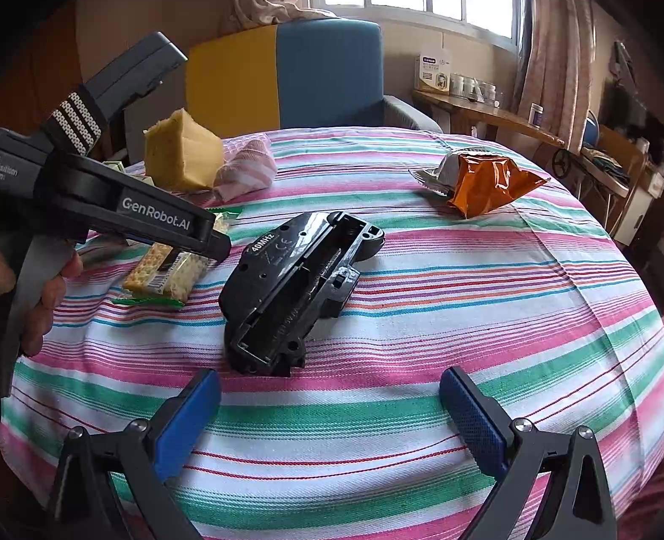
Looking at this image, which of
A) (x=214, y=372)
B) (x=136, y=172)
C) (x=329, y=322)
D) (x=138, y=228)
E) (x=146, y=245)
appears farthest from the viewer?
(x=136, y=172)

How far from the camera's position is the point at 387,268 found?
0.153m

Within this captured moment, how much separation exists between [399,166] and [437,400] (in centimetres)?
24.9

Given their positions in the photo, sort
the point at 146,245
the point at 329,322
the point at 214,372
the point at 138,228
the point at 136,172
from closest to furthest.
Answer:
the point at 138,228
the point at 214,372
the point at 329,322
the point at 146,245
the point at 136,172

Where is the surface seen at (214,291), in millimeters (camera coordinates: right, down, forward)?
(-69, 12, 143)

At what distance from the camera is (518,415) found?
0.081 meters

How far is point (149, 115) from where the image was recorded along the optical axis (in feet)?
2.462

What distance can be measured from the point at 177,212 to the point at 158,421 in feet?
0.259

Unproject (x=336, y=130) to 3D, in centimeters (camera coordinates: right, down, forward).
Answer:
(0.7, -22.5, 37.5)

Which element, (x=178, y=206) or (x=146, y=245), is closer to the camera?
(x=178, y=206)

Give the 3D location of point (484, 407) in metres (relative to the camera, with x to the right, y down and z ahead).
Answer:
(0.052, 0.045, 0.068)

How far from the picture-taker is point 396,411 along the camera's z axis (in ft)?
0.298

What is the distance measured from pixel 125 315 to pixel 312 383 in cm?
13.2

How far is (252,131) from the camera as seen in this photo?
83.1cm

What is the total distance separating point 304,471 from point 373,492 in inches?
1.05

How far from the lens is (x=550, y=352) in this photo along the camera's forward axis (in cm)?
10.1

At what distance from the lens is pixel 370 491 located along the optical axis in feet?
0.219

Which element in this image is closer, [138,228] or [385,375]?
[138,228]

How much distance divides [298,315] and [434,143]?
356 mm

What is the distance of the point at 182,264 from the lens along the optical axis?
138 millimetres

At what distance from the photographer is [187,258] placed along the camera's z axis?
142mm

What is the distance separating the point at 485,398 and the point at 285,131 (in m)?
0.440

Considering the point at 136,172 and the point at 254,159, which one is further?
the point at 136,172
